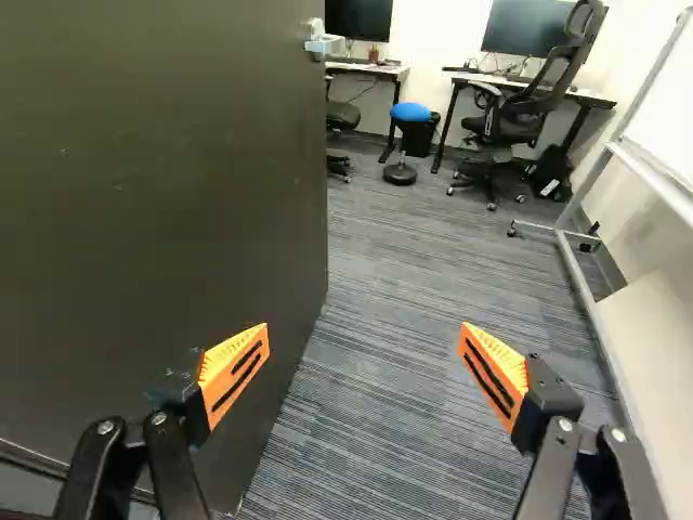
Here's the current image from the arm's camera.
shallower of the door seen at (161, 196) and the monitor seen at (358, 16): the door
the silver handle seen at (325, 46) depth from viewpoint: 0.6 m
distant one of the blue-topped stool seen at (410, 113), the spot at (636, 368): the blue-topped stool seen at (410, 113)
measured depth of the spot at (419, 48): 2.4 m
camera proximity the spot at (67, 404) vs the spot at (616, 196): the spot at (67, 404)
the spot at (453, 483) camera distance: 0.8 m
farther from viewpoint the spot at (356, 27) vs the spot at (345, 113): the spot at (356, 27)
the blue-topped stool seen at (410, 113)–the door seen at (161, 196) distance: 2.1 m
